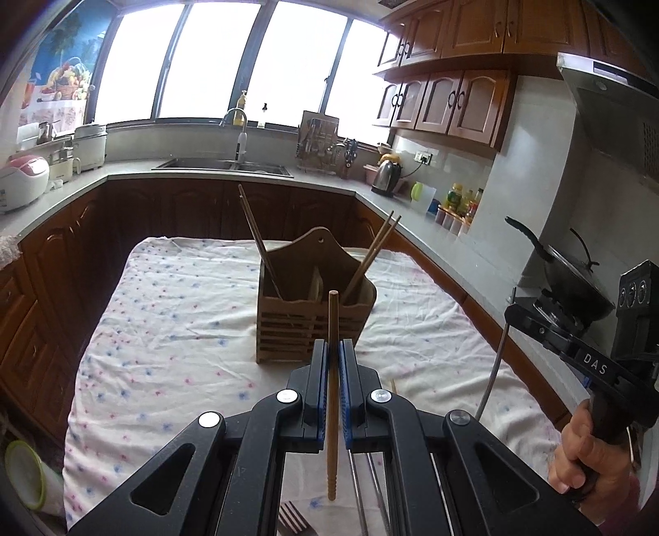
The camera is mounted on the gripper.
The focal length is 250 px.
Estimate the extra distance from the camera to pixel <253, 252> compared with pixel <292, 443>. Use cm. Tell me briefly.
It's 51.6 centimetres deeper.
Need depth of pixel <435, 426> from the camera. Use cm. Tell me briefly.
Maybe 6.8 centimetres.
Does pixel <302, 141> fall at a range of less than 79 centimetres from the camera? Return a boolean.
False
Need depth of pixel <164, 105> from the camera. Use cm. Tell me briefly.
It's 120.1 centimetres away.
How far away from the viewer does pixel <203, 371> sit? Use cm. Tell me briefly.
It's roughly 30.1 centimetres from the lens.
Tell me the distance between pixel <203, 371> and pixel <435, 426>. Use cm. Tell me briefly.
About 32.5 centimetres.
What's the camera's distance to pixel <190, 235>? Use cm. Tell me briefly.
It's 120.0 centimetres away.
